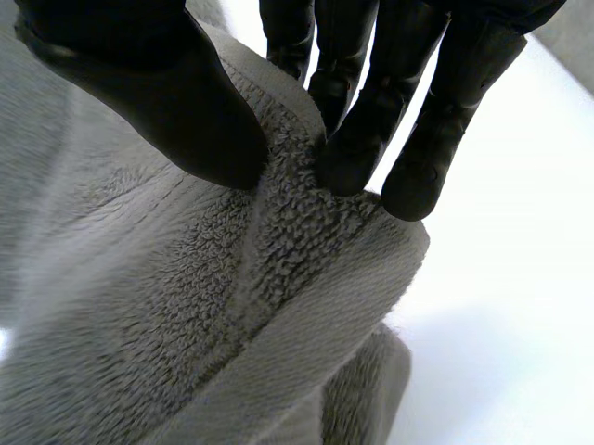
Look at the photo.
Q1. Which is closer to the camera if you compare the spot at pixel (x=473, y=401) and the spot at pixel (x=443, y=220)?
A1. The spot at pixel (x=473, y=401)

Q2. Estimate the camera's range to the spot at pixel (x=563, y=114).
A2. 47.7 cm

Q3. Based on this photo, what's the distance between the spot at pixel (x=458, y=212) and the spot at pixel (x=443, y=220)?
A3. 2.1 cm

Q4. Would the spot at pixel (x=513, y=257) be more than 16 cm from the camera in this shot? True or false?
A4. True

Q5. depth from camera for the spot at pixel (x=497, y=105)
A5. 45.4 cm

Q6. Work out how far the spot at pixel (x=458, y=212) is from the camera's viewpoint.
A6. 39.5 cm

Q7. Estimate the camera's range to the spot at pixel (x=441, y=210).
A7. 39.4 cm

